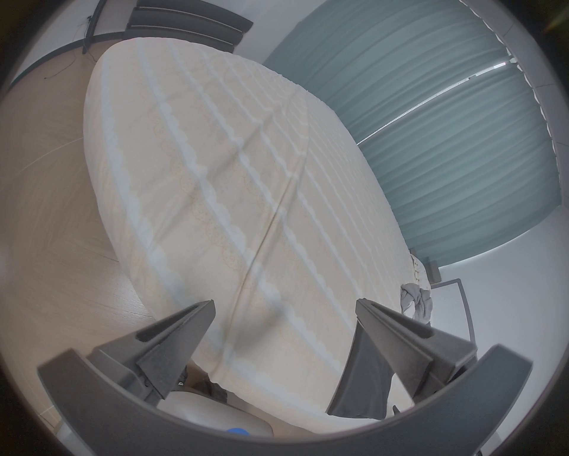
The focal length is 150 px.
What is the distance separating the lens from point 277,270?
7.01 inches

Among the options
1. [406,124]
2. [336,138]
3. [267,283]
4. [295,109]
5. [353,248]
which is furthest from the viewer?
[406,124]

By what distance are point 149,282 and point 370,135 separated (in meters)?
1.801

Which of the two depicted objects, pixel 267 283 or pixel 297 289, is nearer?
pixel 267 283

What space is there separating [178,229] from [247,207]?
82 mm

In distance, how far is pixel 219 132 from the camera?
18.6 cm

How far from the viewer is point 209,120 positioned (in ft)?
0.588

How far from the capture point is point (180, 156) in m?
0.139

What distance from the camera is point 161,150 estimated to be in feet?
0.409

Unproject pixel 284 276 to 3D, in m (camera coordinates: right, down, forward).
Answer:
(0.000, 0.058, 0.181)

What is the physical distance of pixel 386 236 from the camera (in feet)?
2.118

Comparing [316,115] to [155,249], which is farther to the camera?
[316,115]

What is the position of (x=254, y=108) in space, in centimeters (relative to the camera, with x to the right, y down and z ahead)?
(-6.2, -24.7, 26.6)

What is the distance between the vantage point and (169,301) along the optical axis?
3.92 inches

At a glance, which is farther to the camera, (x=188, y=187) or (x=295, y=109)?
(x=295, y=109)

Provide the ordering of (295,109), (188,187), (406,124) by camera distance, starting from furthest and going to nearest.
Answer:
(406,124), (295,109), (188,187)

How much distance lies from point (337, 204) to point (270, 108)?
28.2 cm

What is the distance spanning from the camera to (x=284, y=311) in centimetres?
16.3

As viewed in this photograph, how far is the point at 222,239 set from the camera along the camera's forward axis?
5.81 inches

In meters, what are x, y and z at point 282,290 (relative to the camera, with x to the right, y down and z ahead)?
(-0.002, 0.073, 0.172)

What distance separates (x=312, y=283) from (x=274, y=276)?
0.220ft

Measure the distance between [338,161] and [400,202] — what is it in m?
1.361

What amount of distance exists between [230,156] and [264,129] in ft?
0.398
